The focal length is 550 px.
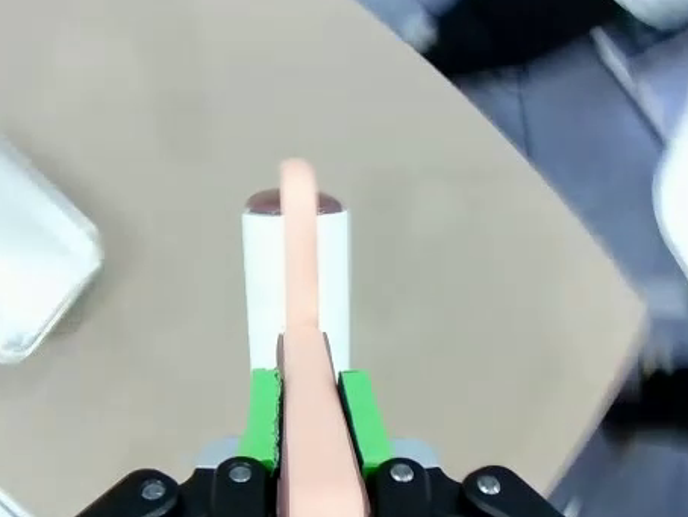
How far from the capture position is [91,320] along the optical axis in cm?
43.6

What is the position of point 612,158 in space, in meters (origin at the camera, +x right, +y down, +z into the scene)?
(0.908, -0.339, 1.686)

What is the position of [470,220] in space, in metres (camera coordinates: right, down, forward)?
(0.128, -0.038, 0.545)

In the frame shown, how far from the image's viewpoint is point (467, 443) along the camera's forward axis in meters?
0.529

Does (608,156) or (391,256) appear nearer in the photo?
(391,256)

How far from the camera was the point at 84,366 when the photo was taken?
431mm

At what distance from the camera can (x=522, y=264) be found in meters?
0.560

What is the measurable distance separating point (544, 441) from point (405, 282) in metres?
0.244

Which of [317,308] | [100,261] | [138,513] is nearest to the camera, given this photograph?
[138,513]

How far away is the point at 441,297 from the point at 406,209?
0.092 m

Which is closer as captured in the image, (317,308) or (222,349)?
(317,308)

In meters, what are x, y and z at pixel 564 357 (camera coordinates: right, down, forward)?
(0.244, 0.108, 0.569)

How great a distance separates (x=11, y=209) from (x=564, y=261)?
21.54 inches

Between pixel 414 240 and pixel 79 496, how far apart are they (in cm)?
39.5

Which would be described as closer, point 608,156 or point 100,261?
point 100,261

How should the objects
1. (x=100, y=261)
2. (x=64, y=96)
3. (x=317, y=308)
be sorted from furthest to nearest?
(x=64, y=96) > (x=100, y=261) > (x=317, y=308)

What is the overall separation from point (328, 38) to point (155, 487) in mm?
492

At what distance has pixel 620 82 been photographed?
5.606 ft

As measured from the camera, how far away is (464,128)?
0.552 meters

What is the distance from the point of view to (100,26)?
45.4cm

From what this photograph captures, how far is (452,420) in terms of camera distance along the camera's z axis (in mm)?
526

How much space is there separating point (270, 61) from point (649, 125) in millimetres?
1736

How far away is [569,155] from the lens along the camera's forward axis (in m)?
1.629
